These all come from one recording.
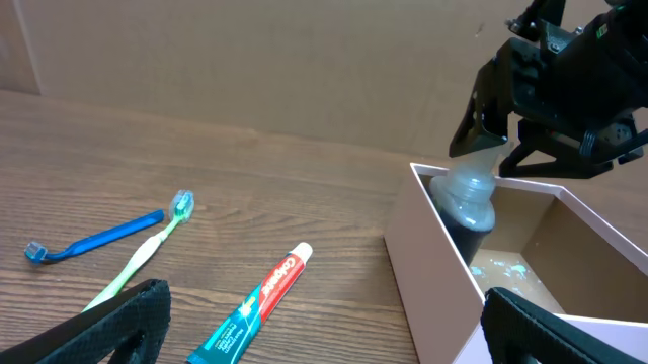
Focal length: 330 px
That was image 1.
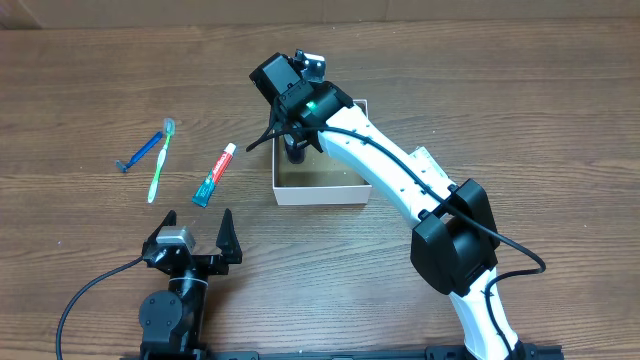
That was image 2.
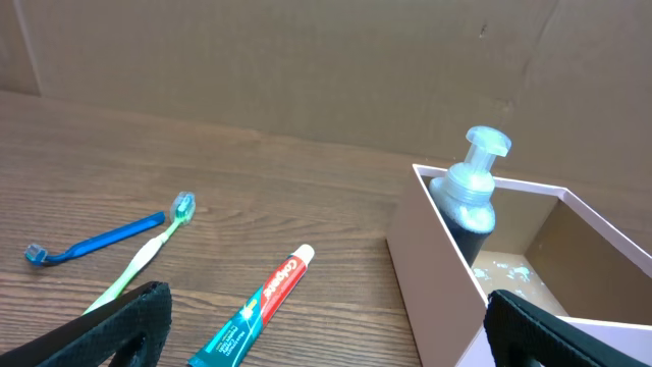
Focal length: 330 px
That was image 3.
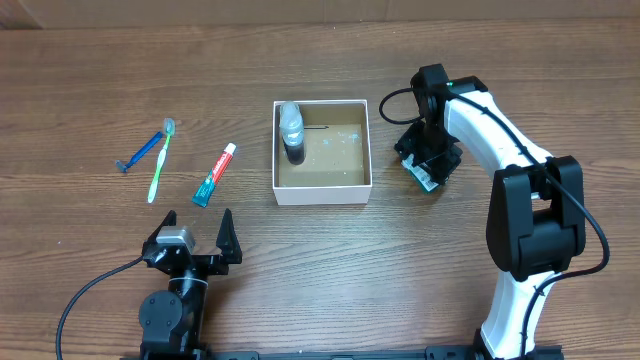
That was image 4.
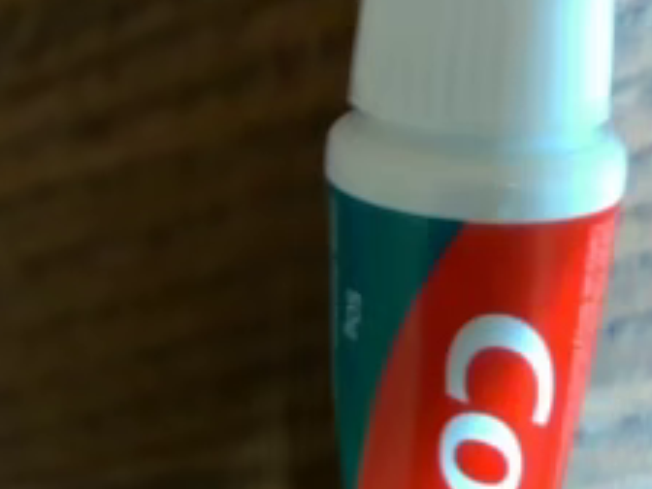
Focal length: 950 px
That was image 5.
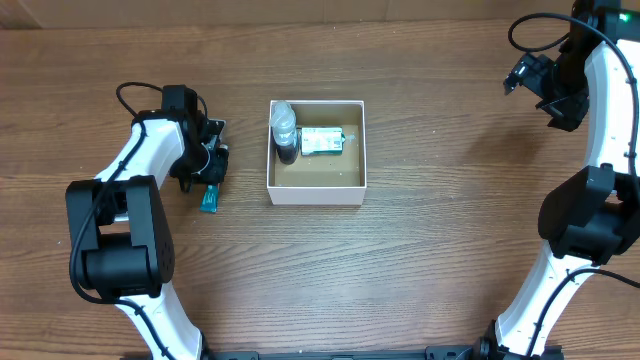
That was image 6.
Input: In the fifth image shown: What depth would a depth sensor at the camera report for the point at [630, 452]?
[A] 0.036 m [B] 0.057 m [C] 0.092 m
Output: C
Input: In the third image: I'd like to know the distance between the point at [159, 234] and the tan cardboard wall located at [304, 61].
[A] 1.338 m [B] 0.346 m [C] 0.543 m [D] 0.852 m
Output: B
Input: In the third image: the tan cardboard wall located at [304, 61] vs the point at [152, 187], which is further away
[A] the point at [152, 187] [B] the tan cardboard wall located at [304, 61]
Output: B
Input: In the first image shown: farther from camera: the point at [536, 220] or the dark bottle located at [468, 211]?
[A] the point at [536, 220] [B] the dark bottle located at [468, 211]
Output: A
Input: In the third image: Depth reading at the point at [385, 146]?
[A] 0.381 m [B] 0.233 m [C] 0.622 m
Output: C
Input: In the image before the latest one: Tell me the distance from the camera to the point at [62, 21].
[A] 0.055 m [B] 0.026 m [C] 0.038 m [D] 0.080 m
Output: D
